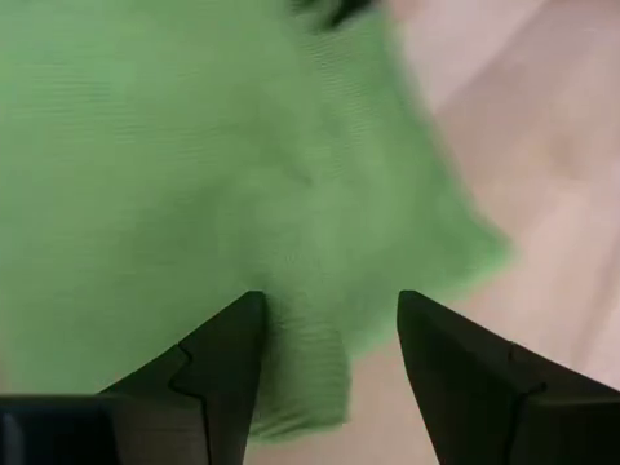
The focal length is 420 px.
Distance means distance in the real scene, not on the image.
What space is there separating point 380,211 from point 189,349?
0.12 metres

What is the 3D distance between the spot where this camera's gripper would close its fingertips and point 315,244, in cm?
5.1

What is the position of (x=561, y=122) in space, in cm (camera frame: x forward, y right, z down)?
(25.2, 14.8, -6.5)

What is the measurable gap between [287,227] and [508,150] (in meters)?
0.14

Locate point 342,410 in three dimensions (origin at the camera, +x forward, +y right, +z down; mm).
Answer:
(151, 12, 64)

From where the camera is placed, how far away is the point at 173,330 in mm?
128

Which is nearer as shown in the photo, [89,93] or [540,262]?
[89,93]

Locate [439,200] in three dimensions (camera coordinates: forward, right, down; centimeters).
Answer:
(18.8, 5.7, -1.4)

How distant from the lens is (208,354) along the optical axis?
69mm

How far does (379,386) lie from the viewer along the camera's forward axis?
0.16 m

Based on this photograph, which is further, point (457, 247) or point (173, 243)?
point (457, 247)

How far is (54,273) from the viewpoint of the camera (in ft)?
0.39

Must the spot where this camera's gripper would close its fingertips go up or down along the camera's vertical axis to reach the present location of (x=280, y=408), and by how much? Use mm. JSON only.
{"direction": "down", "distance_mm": 39}

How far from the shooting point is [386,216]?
0.17 meters

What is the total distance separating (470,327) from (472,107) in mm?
170

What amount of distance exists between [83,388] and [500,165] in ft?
0.68

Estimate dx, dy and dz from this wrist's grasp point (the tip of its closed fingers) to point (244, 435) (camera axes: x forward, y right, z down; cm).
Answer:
(-2.6, -2.0, 2.1)

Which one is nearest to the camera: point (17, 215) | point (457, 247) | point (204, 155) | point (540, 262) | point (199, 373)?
point (199, 373)

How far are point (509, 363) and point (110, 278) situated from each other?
108mm

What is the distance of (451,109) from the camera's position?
0.21 metres

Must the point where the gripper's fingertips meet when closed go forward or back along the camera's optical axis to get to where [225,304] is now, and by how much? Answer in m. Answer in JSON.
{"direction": "forward", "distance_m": 0.028}

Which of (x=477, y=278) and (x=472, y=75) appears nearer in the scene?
(x=477, y=278)

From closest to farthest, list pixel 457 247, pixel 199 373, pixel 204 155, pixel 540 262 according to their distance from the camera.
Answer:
pixel 199 373 → pixel 204 155 → pixel 457 247 → pixel 540 262

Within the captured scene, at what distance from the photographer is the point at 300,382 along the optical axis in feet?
0.47

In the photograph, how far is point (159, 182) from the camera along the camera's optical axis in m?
0.14

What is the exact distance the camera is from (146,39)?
0.498ft

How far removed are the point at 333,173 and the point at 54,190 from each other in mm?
99
